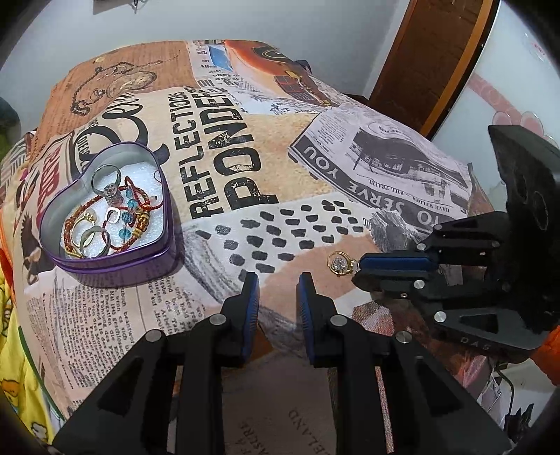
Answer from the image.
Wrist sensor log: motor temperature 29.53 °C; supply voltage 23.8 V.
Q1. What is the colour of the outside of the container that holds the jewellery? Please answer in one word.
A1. Purple

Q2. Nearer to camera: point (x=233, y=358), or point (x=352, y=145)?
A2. Point (x=233, y=358).

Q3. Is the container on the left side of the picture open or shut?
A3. The container is open, with its contents visible.

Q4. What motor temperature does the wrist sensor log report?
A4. 29.53 °C

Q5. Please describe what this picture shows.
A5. A black robotic gripper is positioned near a small piece of jewellery on a cloth printed with lettering, beside a purple container holding assorted jewellery, while another black gripper is visible at the right.

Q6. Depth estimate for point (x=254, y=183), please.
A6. 0.170m.

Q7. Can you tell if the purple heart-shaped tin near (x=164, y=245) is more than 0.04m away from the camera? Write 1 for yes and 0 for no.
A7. 1

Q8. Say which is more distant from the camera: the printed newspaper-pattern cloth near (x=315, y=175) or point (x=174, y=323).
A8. The printed newspaper-pattern cloth near (x=315, y=175).

